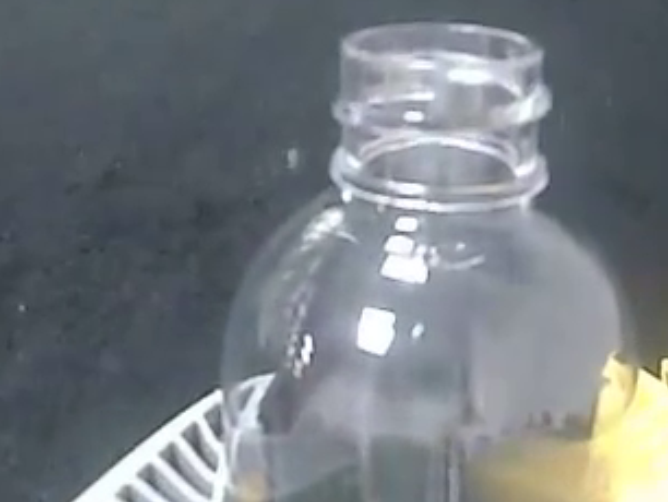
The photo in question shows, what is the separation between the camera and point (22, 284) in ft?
0.85

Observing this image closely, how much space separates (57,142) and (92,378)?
8.6cm

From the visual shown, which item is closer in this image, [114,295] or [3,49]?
[114,295]

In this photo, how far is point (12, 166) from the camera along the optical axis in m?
0.29

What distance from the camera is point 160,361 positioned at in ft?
0.80

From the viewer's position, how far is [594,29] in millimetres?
337

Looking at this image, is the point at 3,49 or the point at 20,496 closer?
the point at 20,496

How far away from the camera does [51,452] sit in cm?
22.6

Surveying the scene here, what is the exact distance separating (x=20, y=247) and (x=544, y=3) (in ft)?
0.64

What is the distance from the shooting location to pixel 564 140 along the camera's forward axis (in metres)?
0.30

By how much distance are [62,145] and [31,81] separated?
0.03 m

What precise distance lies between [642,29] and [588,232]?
105mm

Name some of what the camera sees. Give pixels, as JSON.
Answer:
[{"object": "clear bottle", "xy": [428, 433]}]

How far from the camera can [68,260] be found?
0.27 meters

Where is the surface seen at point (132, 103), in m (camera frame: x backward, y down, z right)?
(-0.307, -0.045, -0.061)

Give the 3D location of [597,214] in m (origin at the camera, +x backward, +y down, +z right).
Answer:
(-0.275, -0.010, 0.075)

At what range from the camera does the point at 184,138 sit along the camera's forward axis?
11.68 inches
